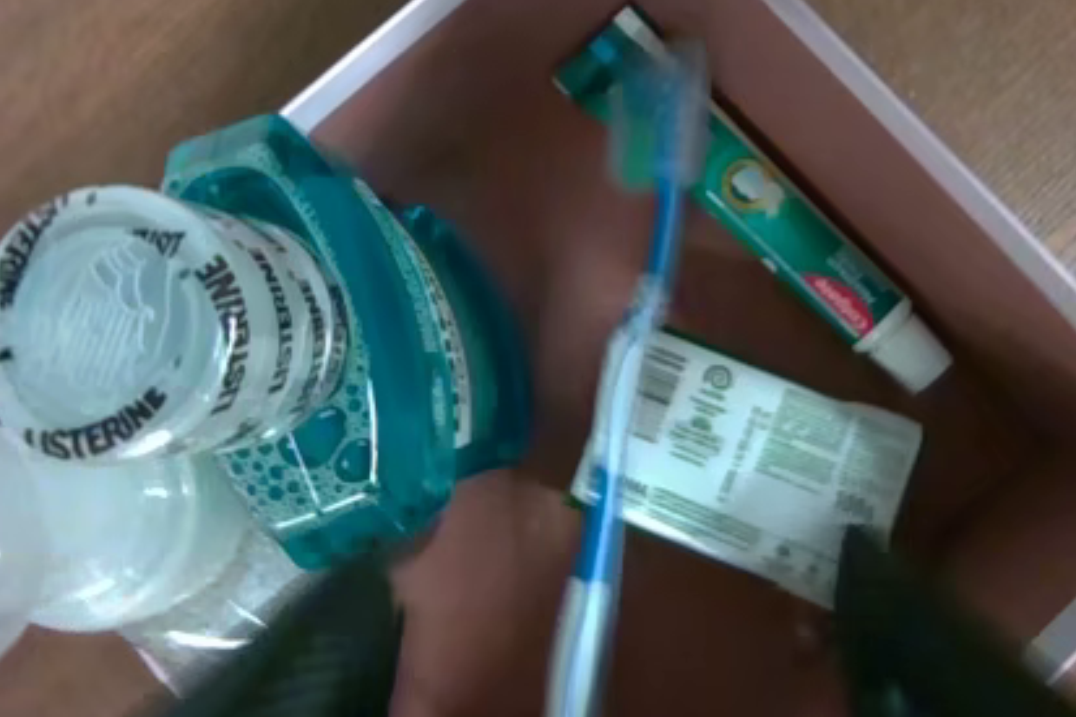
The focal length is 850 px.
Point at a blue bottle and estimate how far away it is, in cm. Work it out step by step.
Pixel: (423, 418)
Edges: (275, 116), (415, 534)
Size in the image = √((415 - 275)² + (534 - 116)²) = 441 px
True size ≈ 7.5 cm
Distance = focal length · true size / size in the image = 850 · 7.5 / 441 = 14.5 cm
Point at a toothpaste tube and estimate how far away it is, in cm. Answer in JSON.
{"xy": [746, 194], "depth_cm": 25.0}
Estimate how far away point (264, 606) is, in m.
0.157
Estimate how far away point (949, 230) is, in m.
0.197
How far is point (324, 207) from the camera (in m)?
0.139
